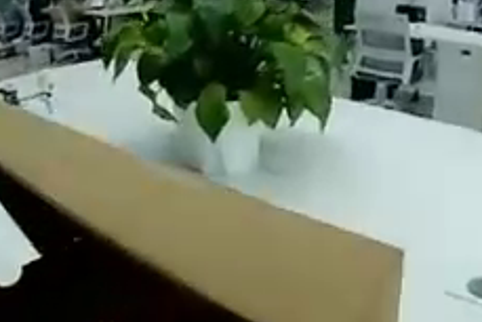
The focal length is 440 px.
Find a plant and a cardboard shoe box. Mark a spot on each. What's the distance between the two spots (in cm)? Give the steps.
Plant: pixel (222, 49), depth ≈ 61.4 cm
Cardboard shoe box: pixel (215, 287), depth ≈ 12.1 cm
Offset across the image ≈ 18.5 cm
Depth offset = 61.4 - 12.1 = 49.3 cm
Distance = √(offset across the image² + depth offset²) = √(18.5² + 49.3²) = 52.7 cm
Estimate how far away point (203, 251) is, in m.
0.134
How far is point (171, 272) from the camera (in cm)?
12.7
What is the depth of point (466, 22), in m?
4.852
